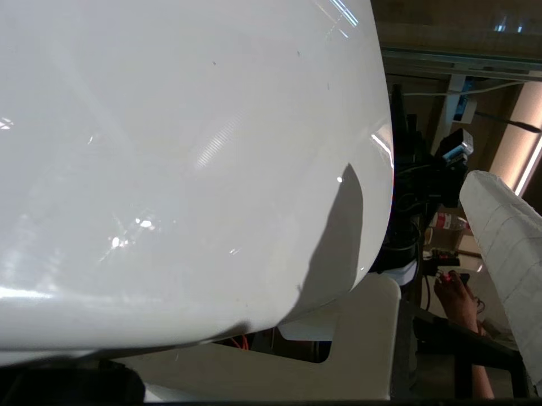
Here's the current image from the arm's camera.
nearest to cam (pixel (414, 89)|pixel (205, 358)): Pixel (205, 358).
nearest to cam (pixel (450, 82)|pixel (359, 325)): Pixel (359, 325).
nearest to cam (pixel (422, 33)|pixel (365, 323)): Pixel (365, 323).
